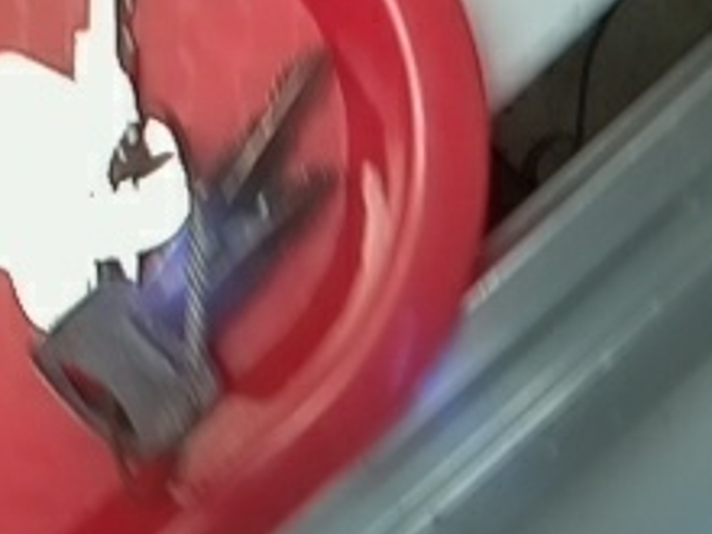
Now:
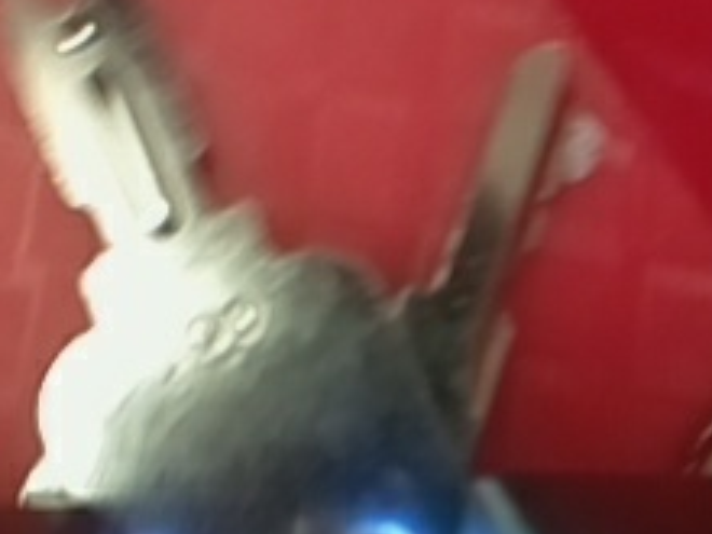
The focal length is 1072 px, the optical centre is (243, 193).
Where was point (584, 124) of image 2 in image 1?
out of view
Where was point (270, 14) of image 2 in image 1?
out of view
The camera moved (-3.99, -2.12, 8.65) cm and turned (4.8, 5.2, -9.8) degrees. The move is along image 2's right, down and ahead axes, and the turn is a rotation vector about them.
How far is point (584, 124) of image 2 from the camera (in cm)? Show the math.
Match in image 1: out of view, so can't triangulate
Depth ≈ 7.9 cm
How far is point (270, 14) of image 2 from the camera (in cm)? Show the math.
Match in image 1: out of view, so can't triangulate
Depth ≈ 7.8 cm
